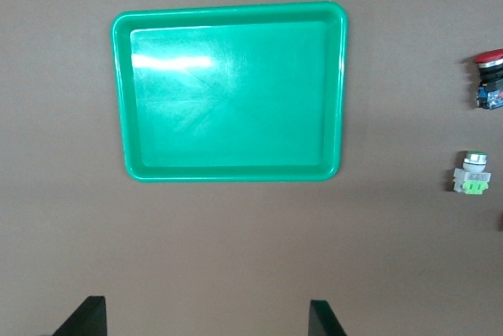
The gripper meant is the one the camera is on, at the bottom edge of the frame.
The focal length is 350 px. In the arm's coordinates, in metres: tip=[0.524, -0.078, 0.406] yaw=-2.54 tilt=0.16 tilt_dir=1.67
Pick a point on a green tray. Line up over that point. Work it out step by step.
Green tray: pixel (232, 91)
Where the gripper would land: (242, 171)
Offset right in the image ~ -0.015 m
Offset up in the image ~ 0.124 m
Image right, in the arm's axes = (cos(yaw), sin(yaw)) = (cos(-2.54), sin(-2.54)) = (-0.824, -0.566)
Image up, in the arm's axes = (-sin(yaw), cos(yaw)) = (0.566, -0.824)
Move = offset right * image right + offset up * image up = -0.015 * (-0.824, -0.566) + 0.124 * (0.566, -0.824) = (0.083, -0.094) m
New position = tip + move = (0.524, -0.078) + (0.083, -0.094) = (0.607, -0.172) m
Length of the move = sqrt(0.083**2 + (-0.094)**2) = 0.125 m
Lined up already (within 0.02 m)? 0.125 >= 0.02, so no
